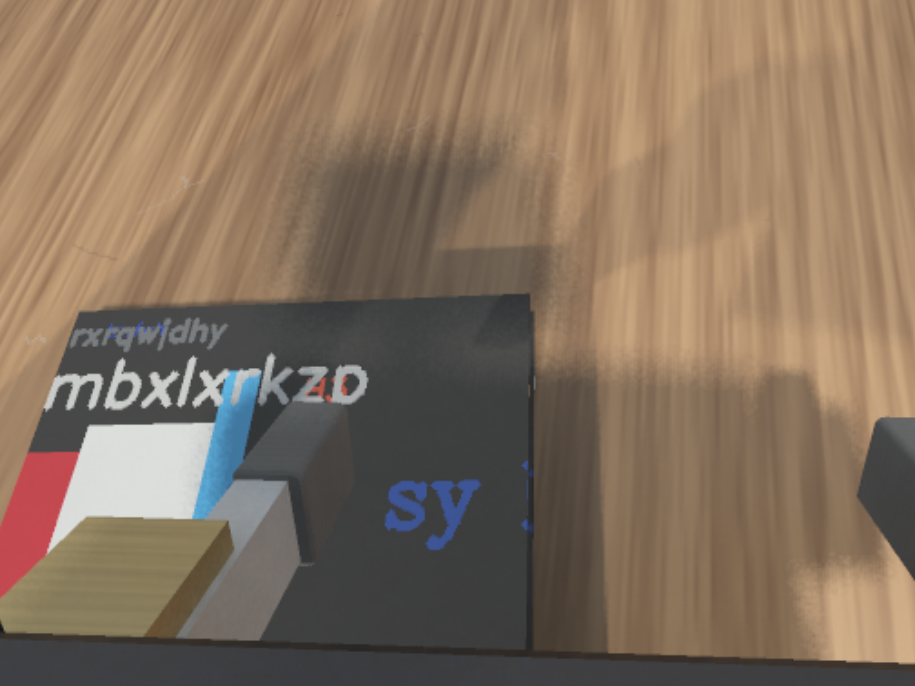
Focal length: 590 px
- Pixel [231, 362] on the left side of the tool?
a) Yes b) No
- a)
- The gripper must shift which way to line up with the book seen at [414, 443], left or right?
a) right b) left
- b)
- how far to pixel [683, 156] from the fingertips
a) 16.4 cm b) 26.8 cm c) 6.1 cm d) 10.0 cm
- d)
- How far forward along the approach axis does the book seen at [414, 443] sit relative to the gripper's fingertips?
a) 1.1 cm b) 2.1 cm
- b)
